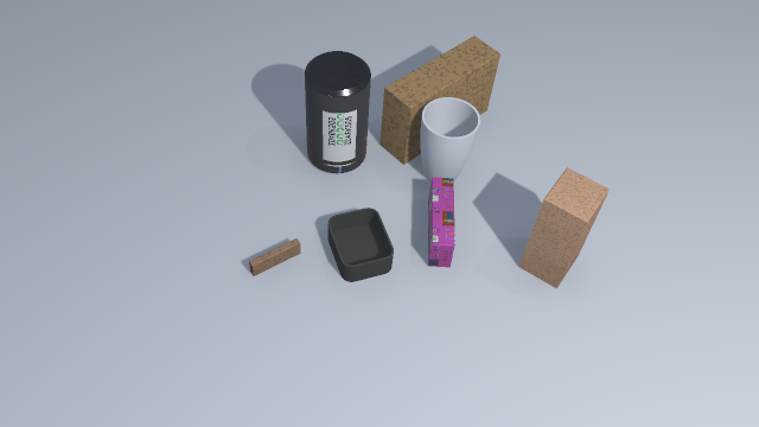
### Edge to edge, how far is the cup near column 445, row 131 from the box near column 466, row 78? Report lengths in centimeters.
0.4 cm

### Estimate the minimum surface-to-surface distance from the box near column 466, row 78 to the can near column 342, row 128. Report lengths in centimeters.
1.8 cm

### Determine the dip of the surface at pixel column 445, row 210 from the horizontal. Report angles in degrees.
0 degrees

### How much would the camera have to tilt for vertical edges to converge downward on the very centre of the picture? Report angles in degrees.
38 degrees

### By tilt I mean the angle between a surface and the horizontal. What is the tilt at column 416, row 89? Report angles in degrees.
0 degrees

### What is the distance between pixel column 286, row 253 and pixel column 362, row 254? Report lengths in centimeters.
7.6 cm

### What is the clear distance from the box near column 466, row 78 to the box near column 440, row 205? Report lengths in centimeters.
5.4 cm

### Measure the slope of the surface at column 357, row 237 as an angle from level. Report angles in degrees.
0 degrees

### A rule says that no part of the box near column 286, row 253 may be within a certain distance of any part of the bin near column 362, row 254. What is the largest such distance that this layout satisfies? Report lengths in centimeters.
3.1 cm

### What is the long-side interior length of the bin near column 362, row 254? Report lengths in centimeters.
6.1 cm

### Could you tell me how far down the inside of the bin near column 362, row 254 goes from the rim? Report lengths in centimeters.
2.5 cm

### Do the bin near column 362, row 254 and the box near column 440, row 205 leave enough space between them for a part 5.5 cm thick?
no

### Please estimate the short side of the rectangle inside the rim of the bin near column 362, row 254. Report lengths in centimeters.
4.9 cm

